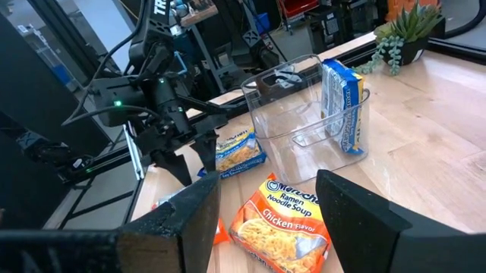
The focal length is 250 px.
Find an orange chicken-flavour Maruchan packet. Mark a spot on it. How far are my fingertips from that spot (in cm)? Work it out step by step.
Where the fingertips would meet: pixel (268, 179), depth ≈ 10.9 cm
Orange chicken-flavour Maruchan packet: pixel (277, 228), depth ≈ 30.2 cm
Ahead = object depth - fingertip depth = 30.2 - 10.9 = 19.3 cm
Right of the fingertips ≈ 3.0 cm
Down from the fingertips ≈ 9.3 cm
Total distance = √(ahead² + right² + down²) = √(19.3² + 3.0² + 9.3²) = 21.6 cm
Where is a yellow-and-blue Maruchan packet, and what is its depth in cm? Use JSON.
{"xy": [240, 155], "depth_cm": 47.5}
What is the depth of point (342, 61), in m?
0.65
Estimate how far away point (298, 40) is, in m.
3.53
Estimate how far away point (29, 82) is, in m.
2.41
